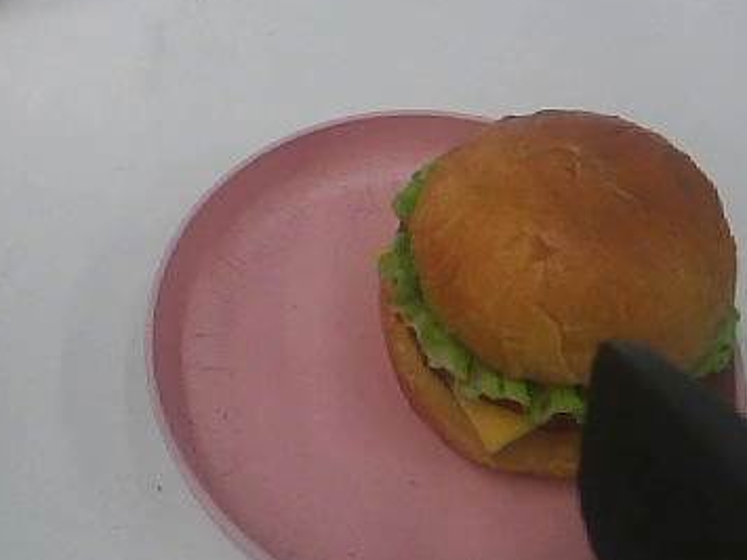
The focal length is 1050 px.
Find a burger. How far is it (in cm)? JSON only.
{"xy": [567, 232], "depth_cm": 31.2}
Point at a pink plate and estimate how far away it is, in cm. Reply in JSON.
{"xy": [301, 445], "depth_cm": 37.1}
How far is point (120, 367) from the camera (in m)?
0.401
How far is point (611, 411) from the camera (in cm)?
10.8
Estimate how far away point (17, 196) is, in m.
0.457
